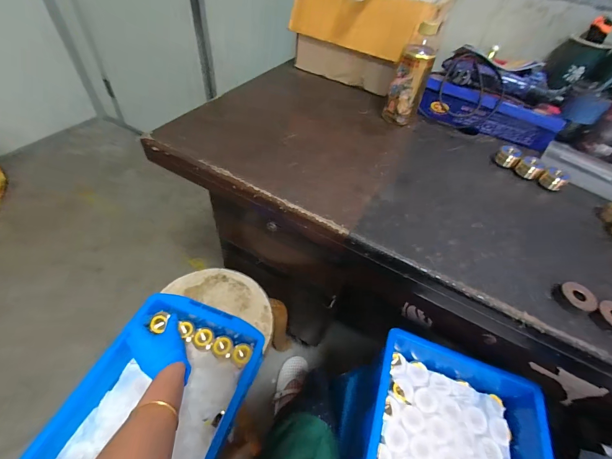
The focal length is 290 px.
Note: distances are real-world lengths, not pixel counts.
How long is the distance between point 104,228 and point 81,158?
761 millimetres

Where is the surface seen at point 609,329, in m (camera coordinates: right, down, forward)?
(0.361, 0.119, 0.342)

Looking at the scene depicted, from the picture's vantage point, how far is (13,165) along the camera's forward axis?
1.39 metres

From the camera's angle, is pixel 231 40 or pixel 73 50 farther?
pixel 73 50

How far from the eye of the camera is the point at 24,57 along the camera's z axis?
1.41 meters

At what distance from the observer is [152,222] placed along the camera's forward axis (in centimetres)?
124.8

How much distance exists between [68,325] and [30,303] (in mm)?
165

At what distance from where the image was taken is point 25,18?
137.8 centimetres

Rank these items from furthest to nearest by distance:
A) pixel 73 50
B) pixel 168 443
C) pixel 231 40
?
pixel 73 50 → pixel 231 40 → pixel 168 443

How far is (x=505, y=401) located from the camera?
516 millimetres

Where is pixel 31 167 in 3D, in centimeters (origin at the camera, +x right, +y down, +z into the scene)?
(-136.9, -30.8, 143.7)

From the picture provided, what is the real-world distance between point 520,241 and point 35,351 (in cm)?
136.7

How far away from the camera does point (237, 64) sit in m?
1.08

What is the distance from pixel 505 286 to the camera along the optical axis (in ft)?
1.23

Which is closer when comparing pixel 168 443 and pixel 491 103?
pixel 168 443

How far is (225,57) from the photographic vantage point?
109.2cm

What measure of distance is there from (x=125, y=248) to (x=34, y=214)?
1.170 feet

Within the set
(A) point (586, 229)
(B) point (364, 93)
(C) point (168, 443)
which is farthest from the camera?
(B) point (364, 93)

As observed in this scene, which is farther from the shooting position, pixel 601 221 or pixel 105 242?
pixel 105 242

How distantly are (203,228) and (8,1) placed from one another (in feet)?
4.48

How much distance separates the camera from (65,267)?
3.523 feet

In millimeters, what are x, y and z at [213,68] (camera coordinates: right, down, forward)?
(-369, -638, 1143)

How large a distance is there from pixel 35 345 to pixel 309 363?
0.91m
